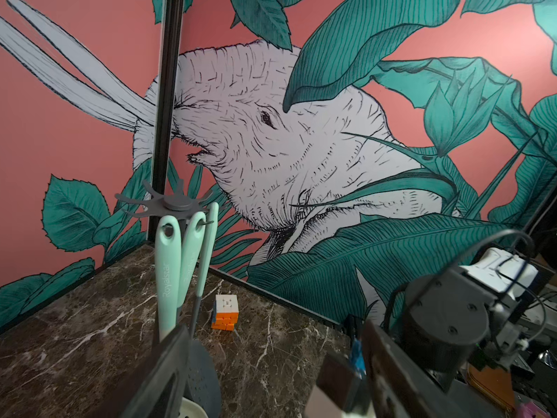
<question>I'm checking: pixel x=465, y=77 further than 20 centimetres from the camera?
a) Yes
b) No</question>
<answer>a</answer>
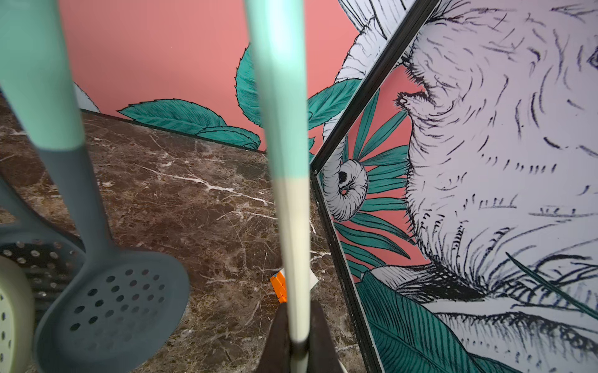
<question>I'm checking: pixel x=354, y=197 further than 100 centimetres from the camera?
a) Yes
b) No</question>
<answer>b</answer>
